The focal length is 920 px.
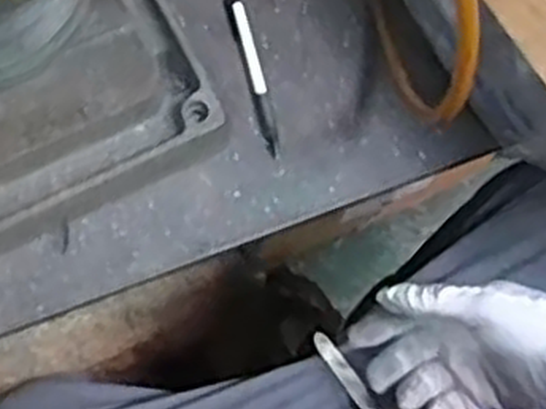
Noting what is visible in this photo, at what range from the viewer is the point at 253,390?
26.66 inches

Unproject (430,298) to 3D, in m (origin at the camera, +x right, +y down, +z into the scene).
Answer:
(0.099, 0.059, 0.615)

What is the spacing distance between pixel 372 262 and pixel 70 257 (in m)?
0.735

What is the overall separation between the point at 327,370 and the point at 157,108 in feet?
0.727

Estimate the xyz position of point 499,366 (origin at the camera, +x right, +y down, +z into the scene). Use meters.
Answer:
(0.139, 0.100, 0.610)

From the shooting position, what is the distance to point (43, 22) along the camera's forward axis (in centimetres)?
60.3

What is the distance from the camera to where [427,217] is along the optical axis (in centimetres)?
138.7

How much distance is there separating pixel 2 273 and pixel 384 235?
30.65 inches

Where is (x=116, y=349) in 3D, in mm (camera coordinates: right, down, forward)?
(-173, 159, 1025)

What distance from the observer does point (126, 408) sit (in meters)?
0.687

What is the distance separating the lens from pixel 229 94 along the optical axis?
0.715 meters

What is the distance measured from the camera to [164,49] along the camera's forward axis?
68.1 centimetres

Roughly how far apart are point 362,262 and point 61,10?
81.1 centimetres

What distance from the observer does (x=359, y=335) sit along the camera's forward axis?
0.655m

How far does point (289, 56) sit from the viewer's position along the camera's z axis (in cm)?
73.2

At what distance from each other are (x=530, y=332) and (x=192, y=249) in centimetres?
24.1

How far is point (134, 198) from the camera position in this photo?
69.5 centimetres
